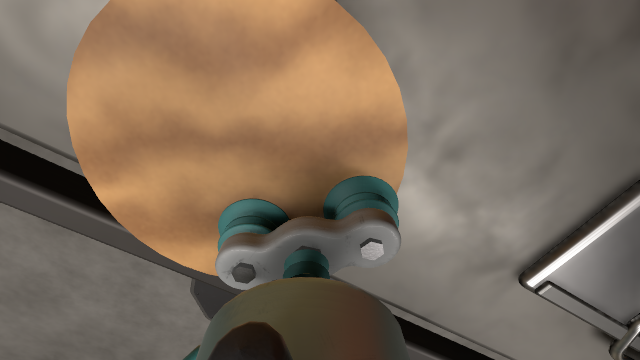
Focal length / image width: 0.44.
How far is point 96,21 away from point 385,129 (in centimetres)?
10.2

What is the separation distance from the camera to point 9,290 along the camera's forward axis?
137.6 centimetres

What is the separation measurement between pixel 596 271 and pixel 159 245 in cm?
32.0

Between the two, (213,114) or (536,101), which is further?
(536,101)

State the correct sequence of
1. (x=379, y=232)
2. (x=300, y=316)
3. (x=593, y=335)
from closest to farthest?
(x=300, y=316)
(x=379, y=232)
(x=593, y=335)

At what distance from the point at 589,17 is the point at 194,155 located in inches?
8.84

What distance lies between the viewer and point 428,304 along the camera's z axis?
0.895 feet

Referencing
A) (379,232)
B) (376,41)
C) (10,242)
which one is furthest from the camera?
(10,242)

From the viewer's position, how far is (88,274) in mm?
1338

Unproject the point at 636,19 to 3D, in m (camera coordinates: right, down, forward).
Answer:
(0.181, -0.092, 0.166)

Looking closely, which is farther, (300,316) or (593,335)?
(593,335)

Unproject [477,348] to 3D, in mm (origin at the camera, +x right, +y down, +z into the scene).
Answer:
(890, 952, 1646)

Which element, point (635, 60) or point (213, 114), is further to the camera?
point (635, 60)

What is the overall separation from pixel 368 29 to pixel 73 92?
0.142m

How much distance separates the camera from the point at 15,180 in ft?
0.573

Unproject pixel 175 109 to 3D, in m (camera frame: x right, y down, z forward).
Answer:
(-0.052, -0.026, 0.106)

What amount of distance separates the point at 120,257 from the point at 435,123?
151.3 centimetres

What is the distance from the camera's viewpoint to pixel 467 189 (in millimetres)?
216

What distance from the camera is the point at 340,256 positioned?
107 mm

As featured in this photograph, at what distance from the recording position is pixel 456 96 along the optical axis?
18.5cm

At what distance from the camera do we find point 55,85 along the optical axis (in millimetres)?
177

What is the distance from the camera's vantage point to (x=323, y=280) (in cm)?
6.6

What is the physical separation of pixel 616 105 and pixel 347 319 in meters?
0.241
